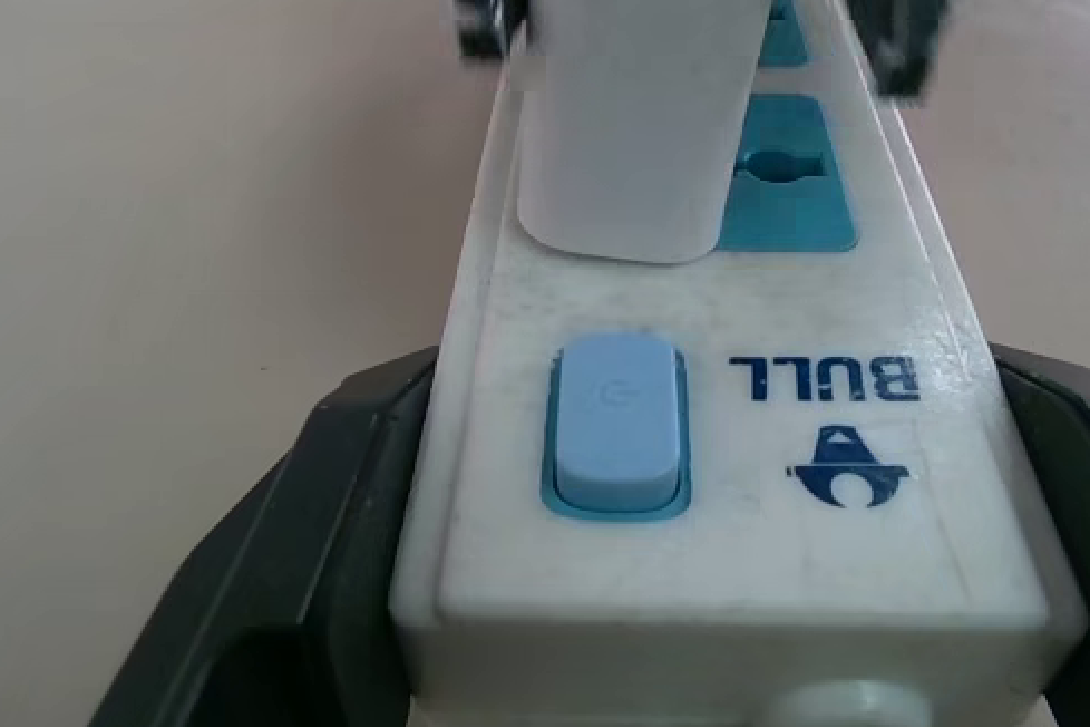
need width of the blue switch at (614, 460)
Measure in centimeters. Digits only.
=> 1.2
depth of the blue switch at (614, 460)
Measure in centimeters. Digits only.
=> 7.7
